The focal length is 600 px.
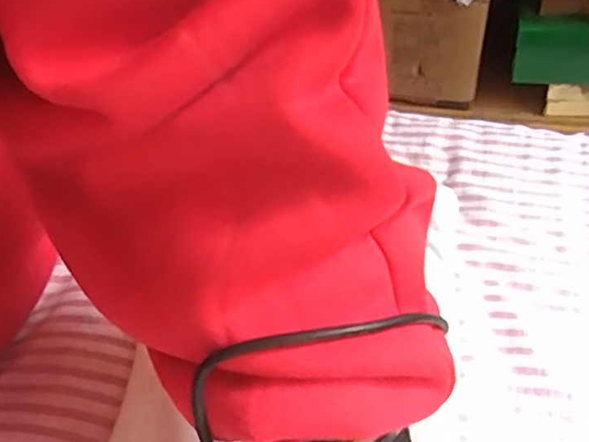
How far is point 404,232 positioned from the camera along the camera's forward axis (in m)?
0.27

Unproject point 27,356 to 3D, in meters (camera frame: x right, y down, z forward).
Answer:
(-0.207, 0.108, 0.474)

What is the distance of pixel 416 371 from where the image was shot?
24.6 centimetres

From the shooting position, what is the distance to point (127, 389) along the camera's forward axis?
0.42 m

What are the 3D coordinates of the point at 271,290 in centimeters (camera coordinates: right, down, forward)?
(-0.8, 2.7, 22.7)

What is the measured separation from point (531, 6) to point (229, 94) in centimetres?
117.2

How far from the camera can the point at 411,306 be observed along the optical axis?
258 millimetres

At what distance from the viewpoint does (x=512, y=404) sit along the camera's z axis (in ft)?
1.37

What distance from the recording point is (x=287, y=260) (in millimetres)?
225

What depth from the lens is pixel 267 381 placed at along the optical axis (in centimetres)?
23.5

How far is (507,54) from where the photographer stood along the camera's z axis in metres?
1.23

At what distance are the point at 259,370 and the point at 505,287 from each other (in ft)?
1.04

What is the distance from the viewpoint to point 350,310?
0.782ft

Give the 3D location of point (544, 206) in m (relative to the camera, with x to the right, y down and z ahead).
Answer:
(0.231, -0.011, 0.543)

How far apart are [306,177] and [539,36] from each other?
1156 mm
